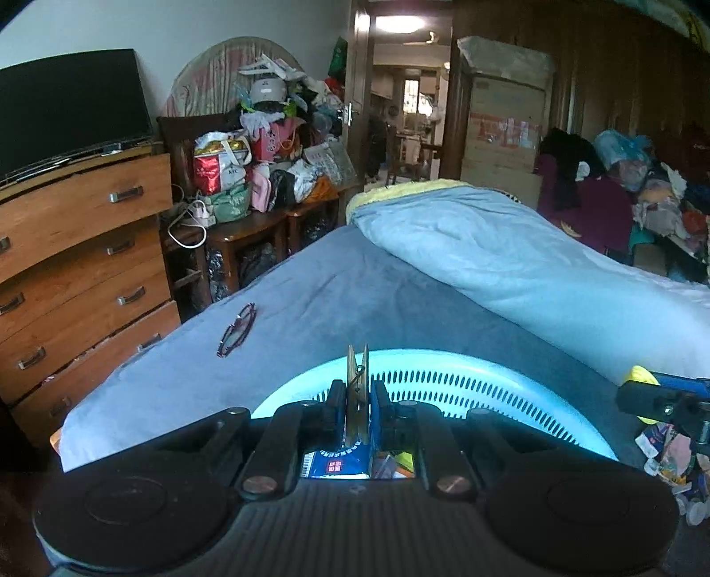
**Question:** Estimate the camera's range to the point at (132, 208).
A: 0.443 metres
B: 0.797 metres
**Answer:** B

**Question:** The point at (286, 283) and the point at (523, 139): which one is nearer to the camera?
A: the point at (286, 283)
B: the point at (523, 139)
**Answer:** A

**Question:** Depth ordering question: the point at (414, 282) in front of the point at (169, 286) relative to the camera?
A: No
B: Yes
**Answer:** B

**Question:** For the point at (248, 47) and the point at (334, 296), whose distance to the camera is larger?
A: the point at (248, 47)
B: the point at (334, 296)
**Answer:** A

